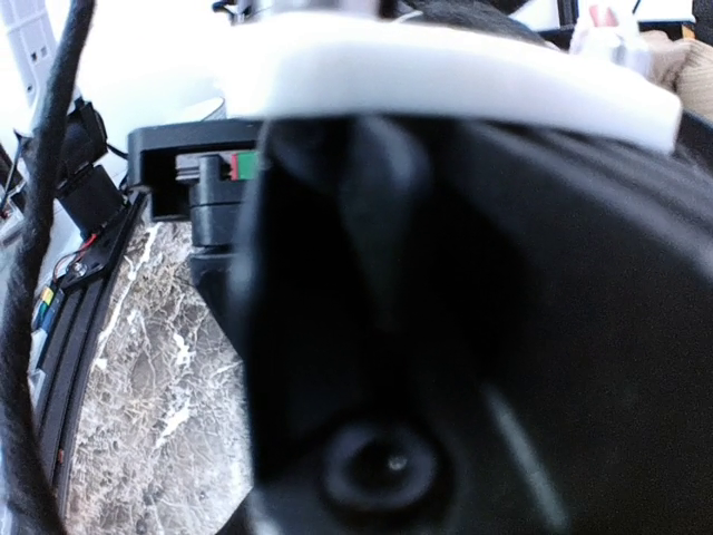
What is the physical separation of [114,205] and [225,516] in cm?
34.5

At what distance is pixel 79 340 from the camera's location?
9.58 inches

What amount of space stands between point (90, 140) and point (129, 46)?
9.39 inches

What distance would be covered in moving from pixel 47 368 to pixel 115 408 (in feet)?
0.364

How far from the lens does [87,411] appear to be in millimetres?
190

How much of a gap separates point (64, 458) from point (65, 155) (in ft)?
0.882

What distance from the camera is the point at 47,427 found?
18.8 cm

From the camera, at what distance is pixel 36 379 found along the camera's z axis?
0.218 meters

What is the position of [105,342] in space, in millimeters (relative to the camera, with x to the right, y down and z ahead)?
(-172, 53, 233)

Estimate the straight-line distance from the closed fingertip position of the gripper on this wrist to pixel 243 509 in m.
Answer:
0.072

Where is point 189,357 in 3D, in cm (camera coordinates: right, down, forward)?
(-8.8, 5.0, 19.9)

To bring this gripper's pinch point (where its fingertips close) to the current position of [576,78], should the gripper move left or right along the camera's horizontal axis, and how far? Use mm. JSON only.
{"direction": "right", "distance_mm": 27}

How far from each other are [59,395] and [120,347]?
0.064 m

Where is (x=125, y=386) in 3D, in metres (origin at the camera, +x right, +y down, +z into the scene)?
(-0.133, 0.071, 0.197)

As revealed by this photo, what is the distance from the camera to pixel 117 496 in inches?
5.68

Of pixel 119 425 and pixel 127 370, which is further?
pixel 127 370

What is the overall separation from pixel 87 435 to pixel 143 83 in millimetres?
495

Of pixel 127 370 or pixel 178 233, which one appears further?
pixel 178 233

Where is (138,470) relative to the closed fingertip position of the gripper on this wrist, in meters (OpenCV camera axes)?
(-0.104, 0.049, 0.060)

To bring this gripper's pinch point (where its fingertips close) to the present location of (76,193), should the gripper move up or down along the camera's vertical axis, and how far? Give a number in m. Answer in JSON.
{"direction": "up", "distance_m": 0.128}

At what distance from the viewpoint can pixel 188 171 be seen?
0.079 metres

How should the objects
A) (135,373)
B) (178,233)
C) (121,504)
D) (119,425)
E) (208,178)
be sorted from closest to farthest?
(208,178) < (121,504) < (119,425) < (135,373) < (178,233)

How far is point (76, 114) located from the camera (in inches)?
10.94

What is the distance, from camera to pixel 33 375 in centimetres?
22.4

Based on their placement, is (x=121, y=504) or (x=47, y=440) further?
(x=47, y=440)

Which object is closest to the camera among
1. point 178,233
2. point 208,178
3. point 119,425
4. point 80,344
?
point 208,178

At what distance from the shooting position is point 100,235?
0.344 m
